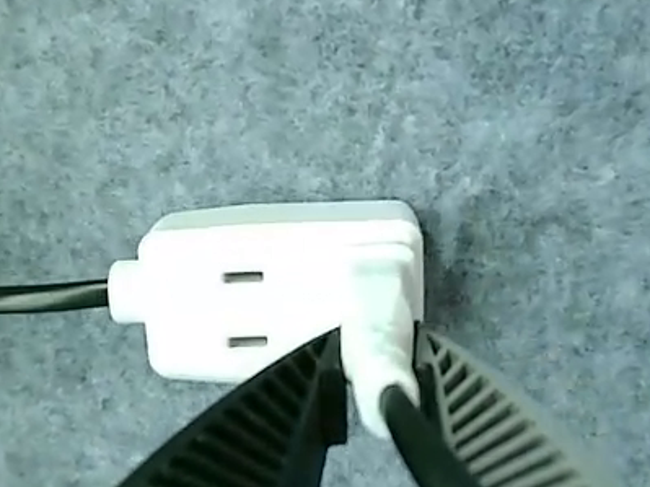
How long would a straight line from the spot at (300, 409) to the spot at (390, 142) be (cm)? Use a full sentence.
The 3D distance between the spot at (300, 409) and the spot at (390, 142) comes to 4.5 centimeters.

Next, the distance between the spot at (460, 411) and the spot at (409, 149). In cm, please. Use a full sentence.
The spot at (460, 411) and the spot at (409, 149) sit about 4.3 centimeters from each other.

Estimate, in the real 3D scene, the distance from the spot at (564, 69) to the spot at (580, 189). In cm, please. Use a full sentence.
As the crow flies, the spot at (564, 69) to the spot at (580, 189) is 2.0 centimeters.

Find the distance between the spot at (553, 451) and the camera. In cm, please. Use a full sentence.
From the lens, the spot at (553, 451) is about 9.2 centimeters away.

Tell me the distance from the viewpoint to the spot at (564, 69). In cm, please. Use a full sentence.
The range from the camera to the spot at (564, 69) is 11.0 centimeters.

i need the depth for the spot at (300, 409)
In cm, please. Use a full sentence.
The range from the camera to the spot at (300, 409) is 10.9 centimeters.

